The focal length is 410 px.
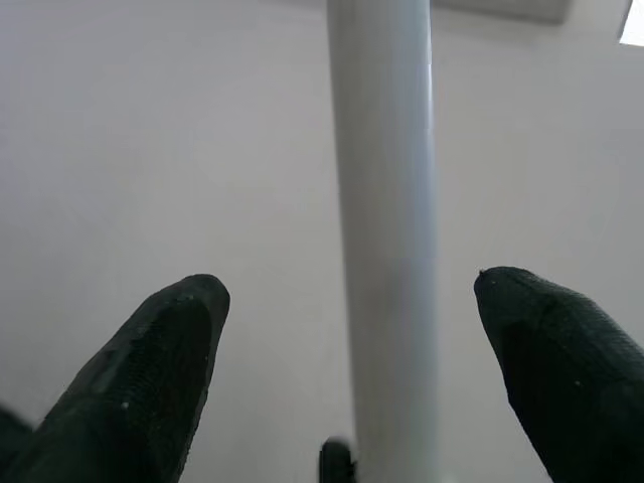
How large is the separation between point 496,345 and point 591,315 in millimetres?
23

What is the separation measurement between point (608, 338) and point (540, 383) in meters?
0.013

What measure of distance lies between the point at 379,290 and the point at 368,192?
0.024 metres

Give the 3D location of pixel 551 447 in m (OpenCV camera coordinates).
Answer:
(0.039, 0.036, 0.070)

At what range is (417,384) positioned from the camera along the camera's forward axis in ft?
0.351

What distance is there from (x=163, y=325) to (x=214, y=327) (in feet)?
0.058

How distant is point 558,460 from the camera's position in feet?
0.224

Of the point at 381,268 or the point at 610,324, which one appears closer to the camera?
the point at 610,324

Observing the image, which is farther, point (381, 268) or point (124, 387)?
point (381, 268)

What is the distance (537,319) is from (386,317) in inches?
1.48

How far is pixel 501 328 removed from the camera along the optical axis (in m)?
0.084

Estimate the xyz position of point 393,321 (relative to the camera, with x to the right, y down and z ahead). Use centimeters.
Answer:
(1.7, 2.0, 10.2)

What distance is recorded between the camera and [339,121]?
94 millimetres

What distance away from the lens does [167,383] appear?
0.066 meters

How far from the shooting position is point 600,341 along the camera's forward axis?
2.60 inches

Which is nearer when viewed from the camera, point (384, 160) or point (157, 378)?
point (157, 378)

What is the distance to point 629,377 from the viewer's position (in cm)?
6.0

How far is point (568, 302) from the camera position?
7.2 cm

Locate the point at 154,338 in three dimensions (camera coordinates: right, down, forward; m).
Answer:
(-0.029, 0.016, 0.069)

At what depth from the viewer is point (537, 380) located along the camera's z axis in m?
0.073

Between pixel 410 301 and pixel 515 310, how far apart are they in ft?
0.091
